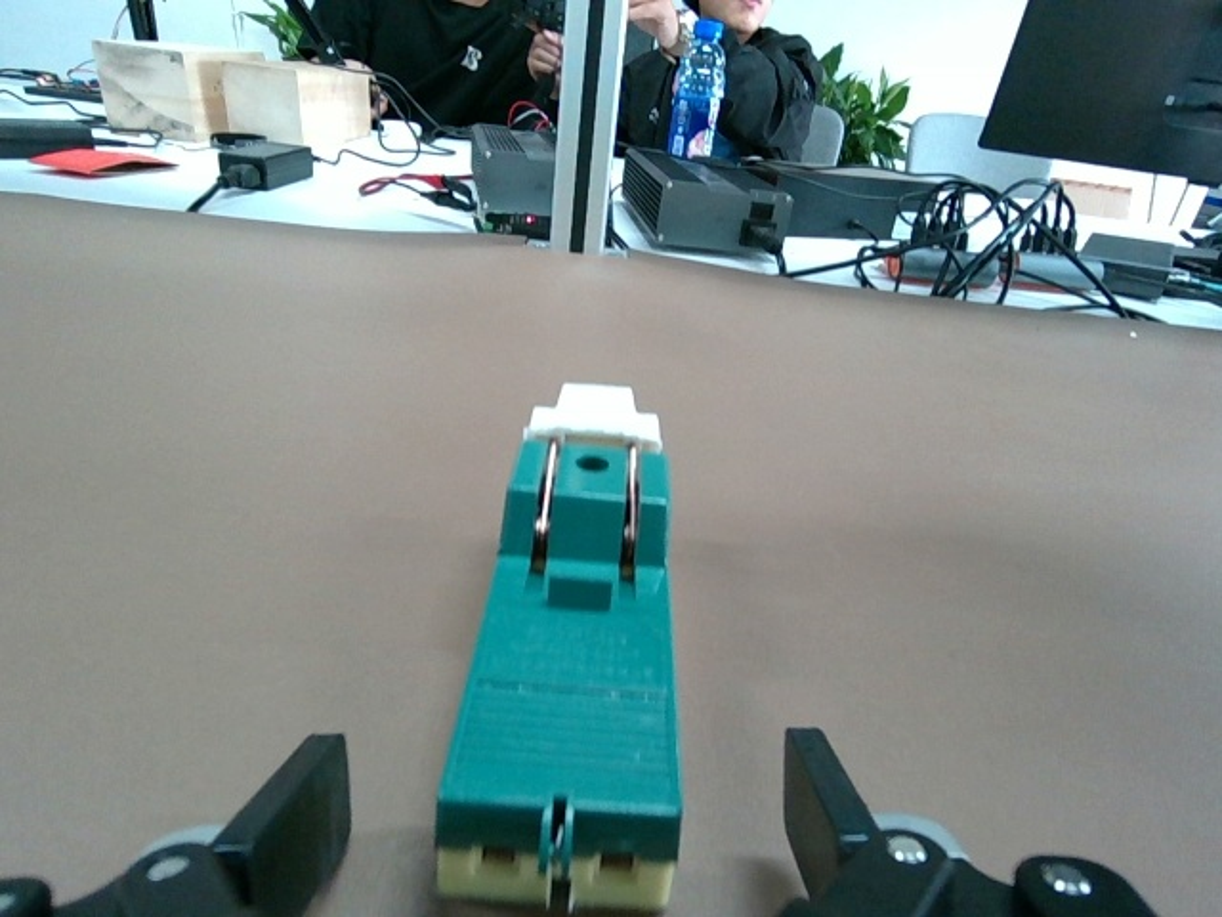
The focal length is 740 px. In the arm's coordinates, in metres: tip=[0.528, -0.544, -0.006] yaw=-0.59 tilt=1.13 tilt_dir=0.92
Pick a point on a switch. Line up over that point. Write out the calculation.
Switch: at (573, 652)
Going straight down, the gripper lands at: (570, 746)
Gap right in the picture ≈ -0.002 m
Gap up in the picture ≈ 0.001 m
Picture right, in the arm's axes = (cos(yaw), sin(yaw)) = (cos(-0.59), sin(-0.59)) = (0.831, -0.556)
Picture up, in the arm's axes = (-sin(yaw), cos(yaw)) = (0.556, 0.831)
Move = gap right × picture right + gap up × picture up = -0.002 × (0.831, -0.556) + 0.001 × (0.556, 0.831) = (-0.001, 0.002) m
Goal = tip + move = (0.528, -0.544) + (-0.001, 0.002) = (0.527, -0.542) m
Distance to move = √((-0.001)² + 0.002²) = 0.002 m
Lined up before the move (within 0.02 m)? 0.002 < 0.02, so yes
